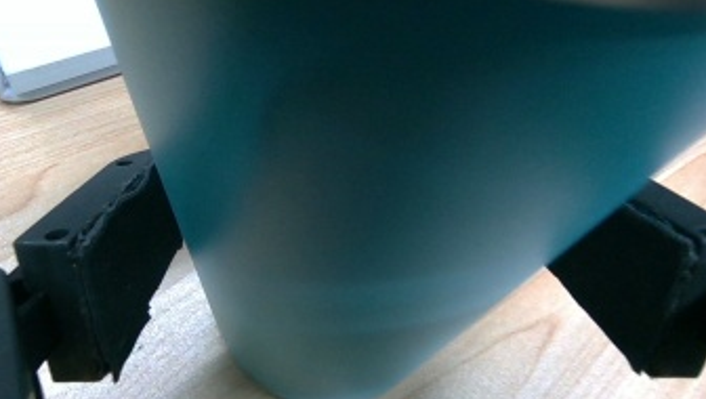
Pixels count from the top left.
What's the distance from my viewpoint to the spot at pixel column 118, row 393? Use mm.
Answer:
109
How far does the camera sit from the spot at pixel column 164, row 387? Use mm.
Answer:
111
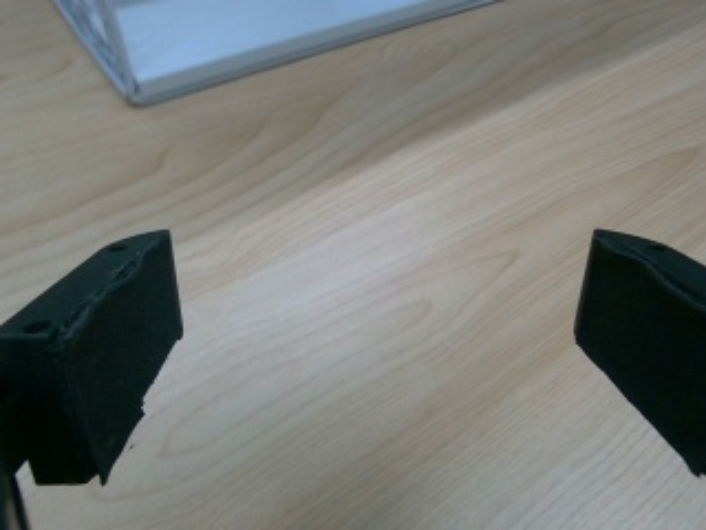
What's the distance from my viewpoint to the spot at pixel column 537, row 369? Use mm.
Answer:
176
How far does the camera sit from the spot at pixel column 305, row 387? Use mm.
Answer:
164
